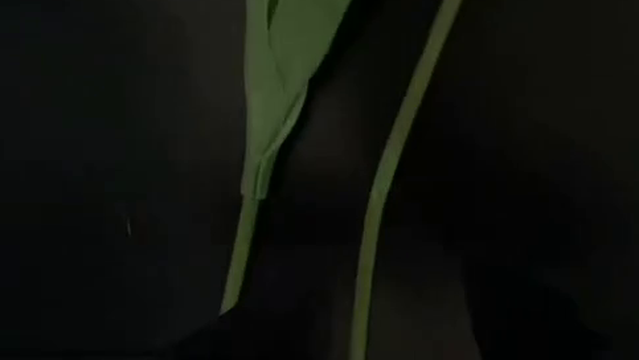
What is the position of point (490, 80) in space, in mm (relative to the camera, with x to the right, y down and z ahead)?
(43, -25, 106)

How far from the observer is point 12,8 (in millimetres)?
127

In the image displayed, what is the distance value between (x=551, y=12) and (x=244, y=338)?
0.100 metres

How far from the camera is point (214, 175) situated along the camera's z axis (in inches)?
4.83

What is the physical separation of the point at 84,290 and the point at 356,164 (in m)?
0.091

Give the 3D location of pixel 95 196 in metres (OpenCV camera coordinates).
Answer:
(-0.064, 0.005, 0.130)

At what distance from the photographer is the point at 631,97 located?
10.0 cm

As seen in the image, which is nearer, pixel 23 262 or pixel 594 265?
pixel 594 265

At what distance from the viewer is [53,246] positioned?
0.136 m

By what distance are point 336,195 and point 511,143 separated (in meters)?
0.048

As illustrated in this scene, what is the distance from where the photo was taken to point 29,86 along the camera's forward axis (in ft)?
0.425

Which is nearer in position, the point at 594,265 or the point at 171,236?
the point at 594,265

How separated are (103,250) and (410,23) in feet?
0.354

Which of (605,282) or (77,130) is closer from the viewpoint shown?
(605,282)

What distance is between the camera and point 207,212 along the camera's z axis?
0.125 metres

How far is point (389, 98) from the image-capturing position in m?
0.112

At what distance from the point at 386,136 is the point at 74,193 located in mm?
91

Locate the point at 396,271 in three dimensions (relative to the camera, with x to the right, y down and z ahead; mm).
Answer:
(21, 25, 117)

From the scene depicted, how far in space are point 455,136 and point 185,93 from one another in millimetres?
73

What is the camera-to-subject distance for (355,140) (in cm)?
11.4

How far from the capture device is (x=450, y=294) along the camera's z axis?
0.115 meters
